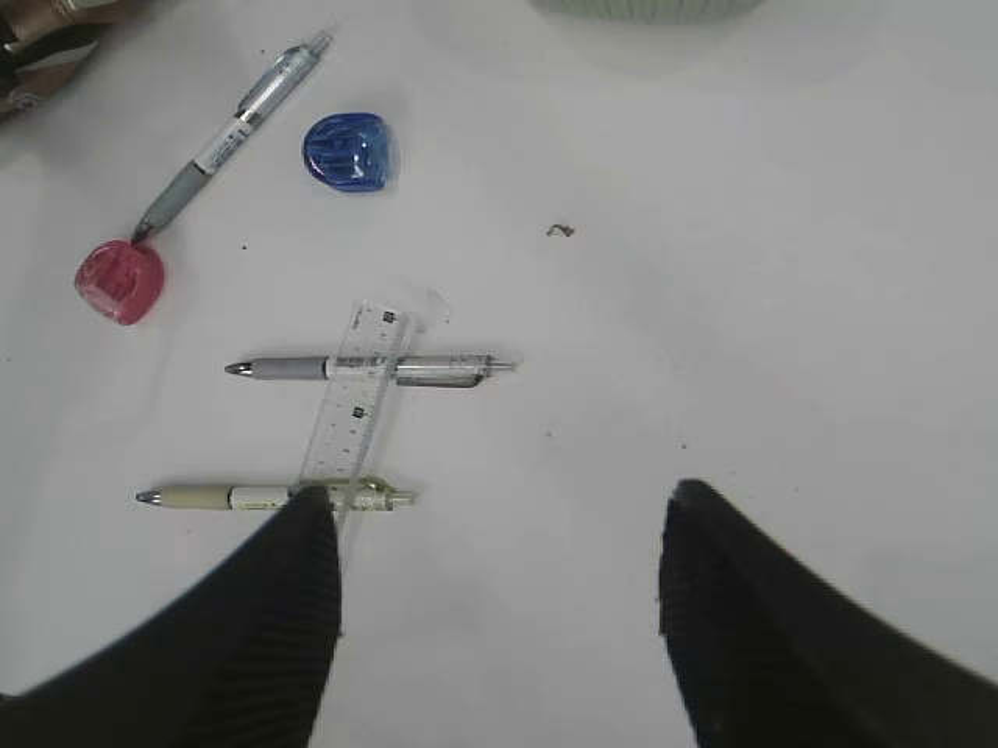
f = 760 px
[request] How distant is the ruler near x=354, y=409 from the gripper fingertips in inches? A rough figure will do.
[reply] 11
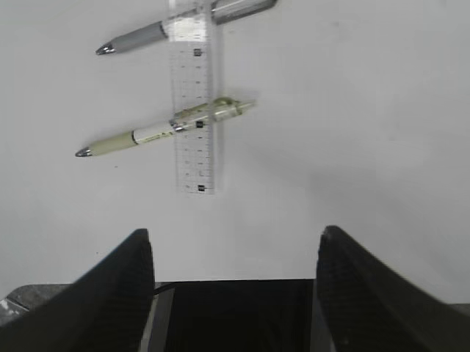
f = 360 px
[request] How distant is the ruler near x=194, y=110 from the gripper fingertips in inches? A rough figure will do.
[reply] 6
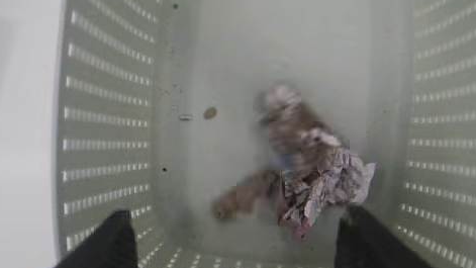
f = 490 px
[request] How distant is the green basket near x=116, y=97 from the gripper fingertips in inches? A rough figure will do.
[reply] 4
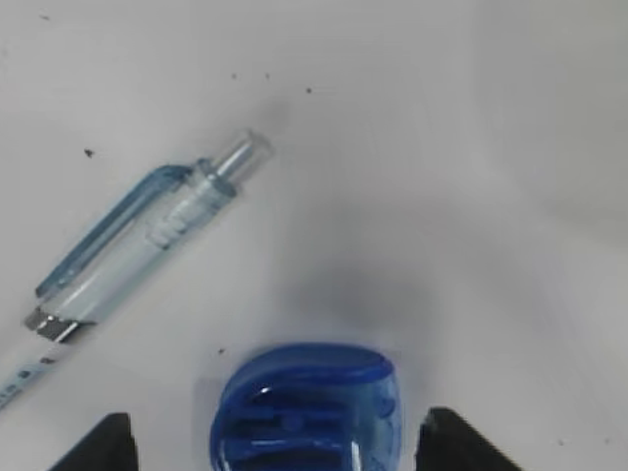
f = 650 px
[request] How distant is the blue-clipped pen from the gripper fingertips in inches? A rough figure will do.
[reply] 2
